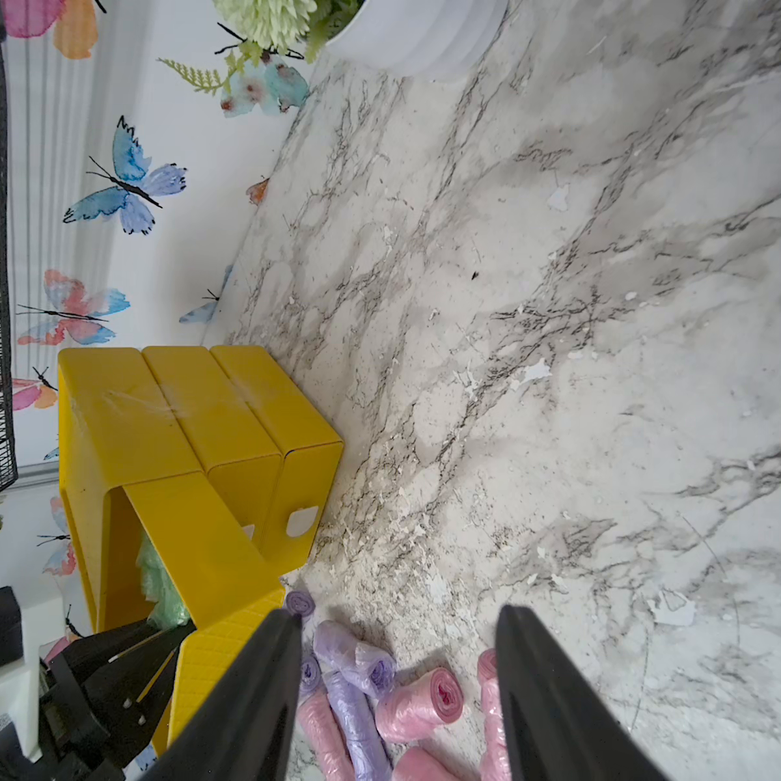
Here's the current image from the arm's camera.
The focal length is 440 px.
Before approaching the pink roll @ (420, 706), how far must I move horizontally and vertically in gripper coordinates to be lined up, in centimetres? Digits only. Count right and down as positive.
[2.7, 30.4]
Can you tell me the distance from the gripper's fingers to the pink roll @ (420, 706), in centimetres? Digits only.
34.3
